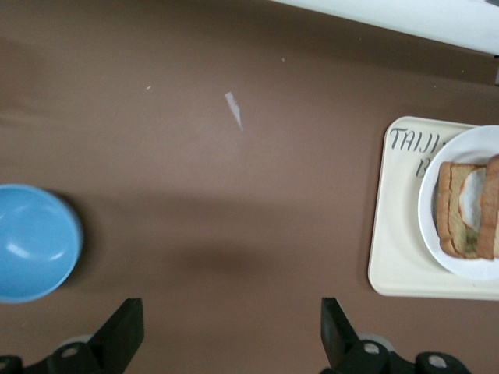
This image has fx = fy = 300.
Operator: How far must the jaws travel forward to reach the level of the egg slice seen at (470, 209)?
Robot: 264 mm
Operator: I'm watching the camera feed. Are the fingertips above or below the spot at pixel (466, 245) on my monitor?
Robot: below
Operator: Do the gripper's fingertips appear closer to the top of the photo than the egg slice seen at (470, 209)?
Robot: no
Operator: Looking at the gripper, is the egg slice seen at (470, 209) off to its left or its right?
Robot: right
